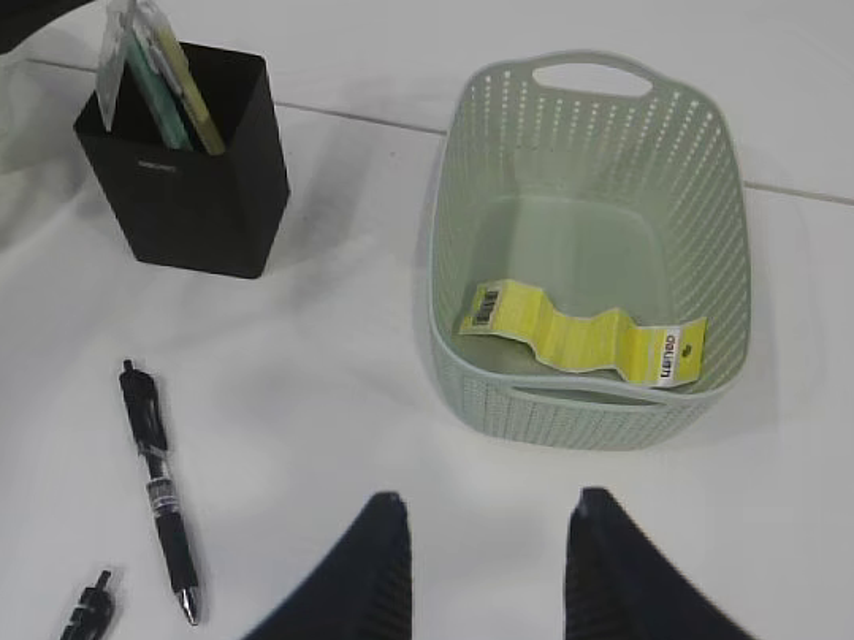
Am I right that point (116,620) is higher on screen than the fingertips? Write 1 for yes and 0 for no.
0
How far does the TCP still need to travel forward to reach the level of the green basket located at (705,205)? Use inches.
About 13.1 inches
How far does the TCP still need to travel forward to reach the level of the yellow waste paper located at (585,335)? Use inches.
About 12.1 inches
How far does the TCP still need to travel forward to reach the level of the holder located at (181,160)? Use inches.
About 11.3 inches
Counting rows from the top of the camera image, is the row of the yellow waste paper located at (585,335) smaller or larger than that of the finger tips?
Smaller
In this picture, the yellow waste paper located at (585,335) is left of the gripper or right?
Right
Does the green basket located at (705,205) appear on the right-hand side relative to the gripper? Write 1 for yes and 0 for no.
1
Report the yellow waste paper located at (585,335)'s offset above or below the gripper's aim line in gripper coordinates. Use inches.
Down 4.1 inches
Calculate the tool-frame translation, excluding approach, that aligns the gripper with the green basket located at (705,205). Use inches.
Right 5.2 inches and down 1.4 inches
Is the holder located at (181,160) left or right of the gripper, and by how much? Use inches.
Left 5.6 inches
